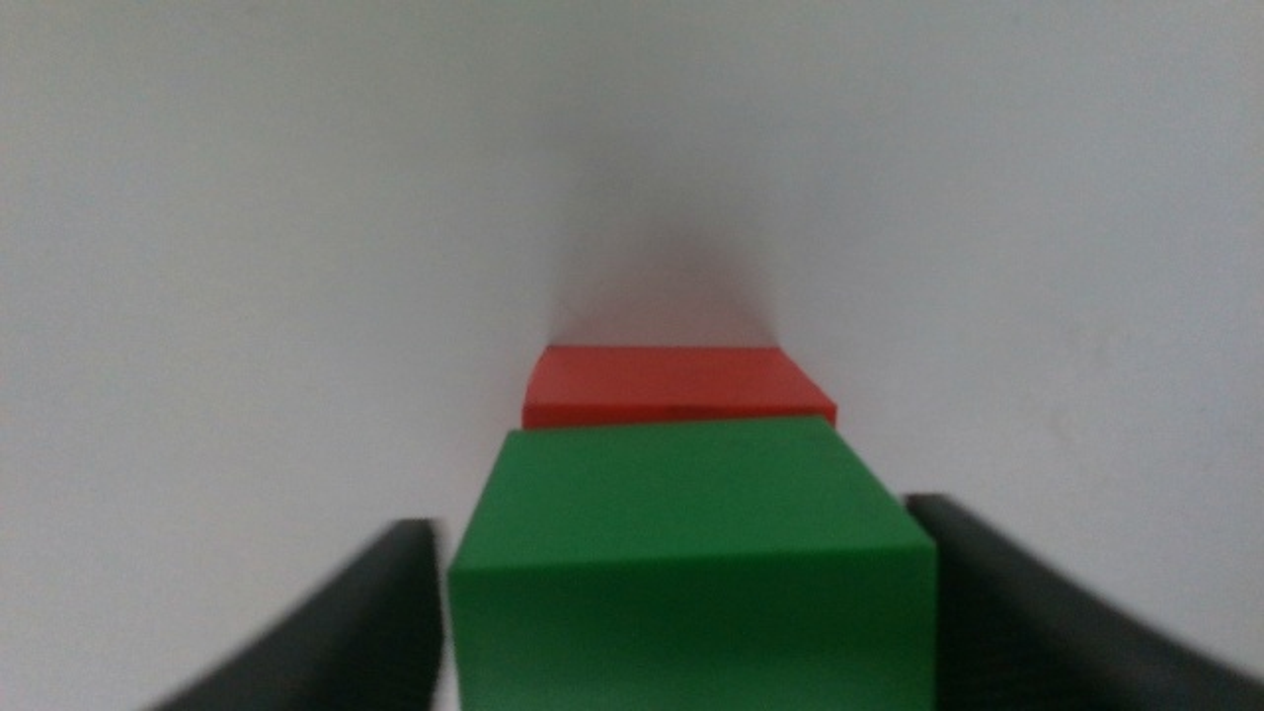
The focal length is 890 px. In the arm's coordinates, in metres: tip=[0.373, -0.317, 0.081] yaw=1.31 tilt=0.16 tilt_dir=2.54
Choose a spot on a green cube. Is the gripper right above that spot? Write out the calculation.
Green cube: at (690, 563)
Spot straight below the gripper: (661, 589)
Error right in the picture ≈ 0.002 m
Error up in the picture ≈ 0.013 m
Picture right, in the arm's axes = (cos(yaw), sin(yaw)) = (cos(1.31), sin(1.31)) = (0.258, 0.966)
Picture up, in the arm's axes = (-sin(yaw), cos(yaw)) = (-0.966, 0.258)
Move = error right · picture right + error up · picture up = 0.002 · (0.258, 0.966) + 0.013 · (-0.966, 0.258) = (-0.012, 0.005) m
Target = tip + move = (0.373, -0.317) + (-0.012, 0.005) = (0.361, -0.312) m
Length of the move = √((-0.012)² + 0.005²) = 0.013 m
Lined up (within 0.02 m)? 0.013 < 0.02, so yes
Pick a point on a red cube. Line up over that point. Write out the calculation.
Red cube: at (678, 386)
Spot straight below the gripper: (661, 589)
Error right in the picture ≈ 0.008 m
Error up in the picture ≈ 0.018 m
Picture right, in the arm's axes = (cos(yaw), sin(yaw)) = (cos(1.31), sin(1.31)) = (0.258, 0.966)
Picture up, in the arm's axes = (-sin(yaw), cos(yaw)) = (-0.966, 0.258)
Move = error right · picture right + error up · picture up = 0.008 · (0.258, 0.966) + 0.018 · (-0.966, 0.258) = (-0.015, 0.012) m
Target = tip + move = (0.373, -0.317) + (-0.015, 0.012) = (0.358, -0.305) m
Length of the move = √((-0.015)² + 0.012²) = 0.019 m
Already lined up (within 0.02 m)? 0.019 < 0.02, so yes
